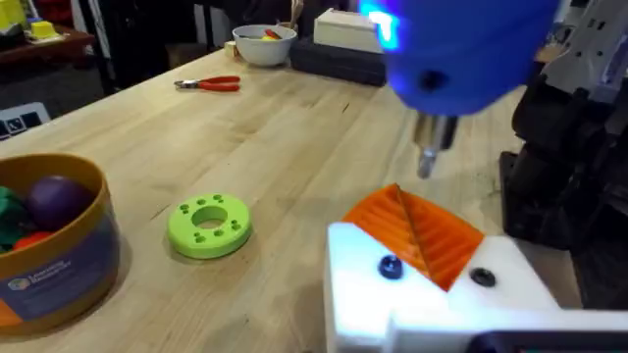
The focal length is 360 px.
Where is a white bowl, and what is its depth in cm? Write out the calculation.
Location: (263, 44)
Edge pixels: (235, 45), (289, 45)
Apparent size = 289 - 235 = 54 px
Real size ≈ 12.5 cm
Distance = focal length · real size / apparent size = 360 · 12.5 / 54 = 83.3 cm
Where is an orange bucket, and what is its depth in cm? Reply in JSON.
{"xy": [59, 255], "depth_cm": 25.9}
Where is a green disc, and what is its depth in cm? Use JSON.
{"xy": [209, 224], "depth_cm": 40.3}
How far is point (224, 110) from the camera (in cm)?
65.5
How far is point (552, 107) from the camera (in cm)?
37.5
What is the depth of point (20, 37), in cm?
127.3
